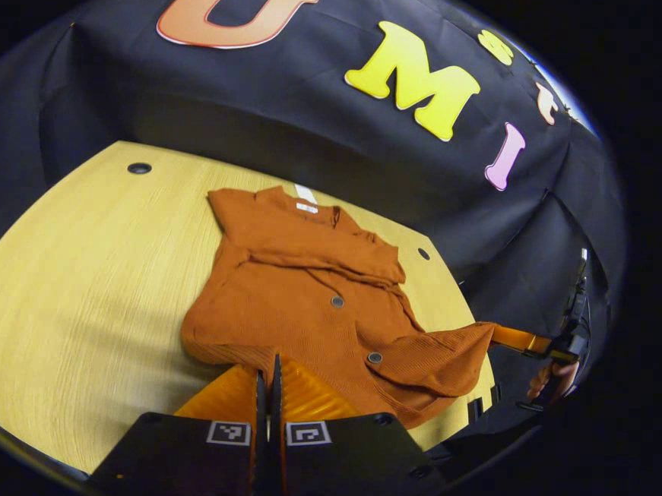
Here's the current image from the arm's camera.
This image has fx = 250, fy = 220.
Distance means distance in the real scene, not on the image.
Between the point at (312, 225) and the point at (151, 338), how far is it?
They're about 0.359 m apart.
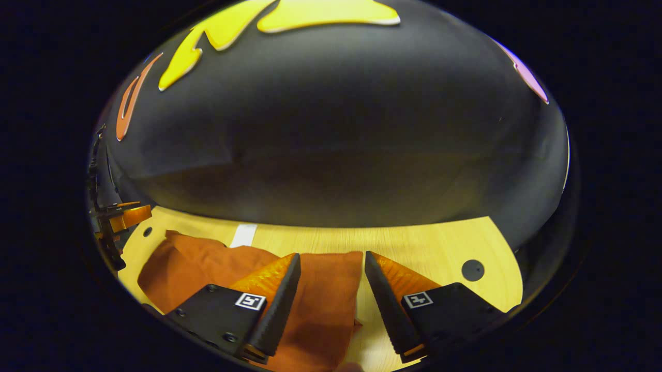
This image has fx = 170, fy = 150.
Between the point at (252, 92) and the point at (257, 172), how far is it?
They're about 0.128 m apart.
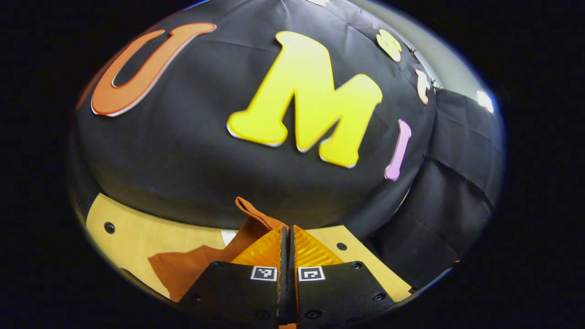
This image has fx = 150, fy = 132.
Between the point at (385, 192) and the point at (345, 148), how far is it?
They're about 0.467 m apart.
